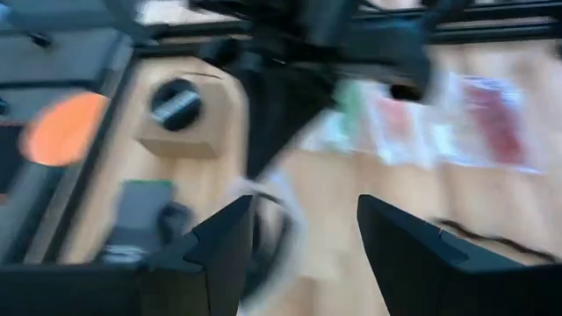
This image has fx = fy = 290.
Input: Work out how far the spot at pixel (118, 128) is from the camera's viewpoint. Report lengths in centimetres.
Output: It's roughly 47.2 cm from the lens.
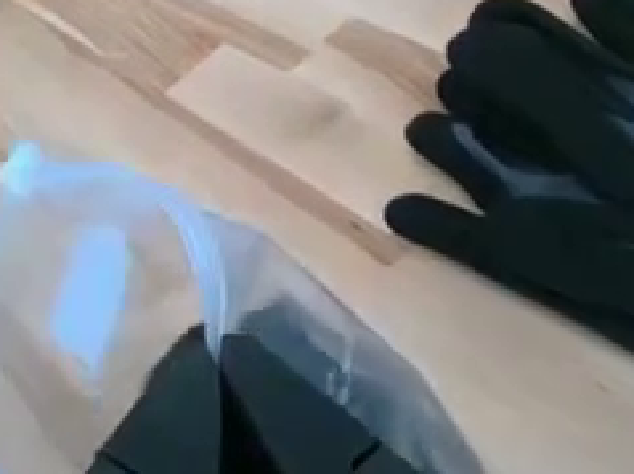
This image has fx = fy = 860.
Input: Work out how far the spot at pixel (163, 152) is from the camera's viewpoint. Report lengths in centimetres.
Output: It's roughly 42.0 cm from the lens.
